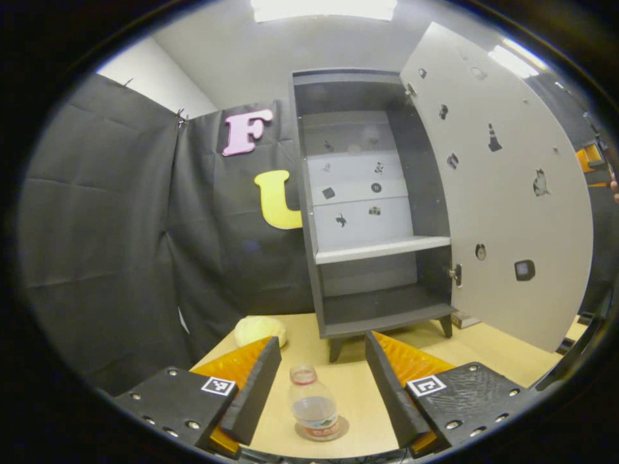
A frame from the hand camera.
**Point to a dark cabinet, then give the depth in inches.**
(x=362, y=193), 28 inches

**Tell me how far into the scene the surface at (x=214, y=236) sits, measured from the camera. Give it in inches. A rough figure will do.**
34

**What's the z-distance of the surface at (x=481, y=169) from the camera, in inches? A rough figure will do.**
10

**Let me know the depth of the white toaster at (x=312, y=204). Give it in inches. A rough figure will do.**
white toaster not found

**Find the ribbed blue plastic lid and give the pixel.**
can't see any ribbed blue plastic lid

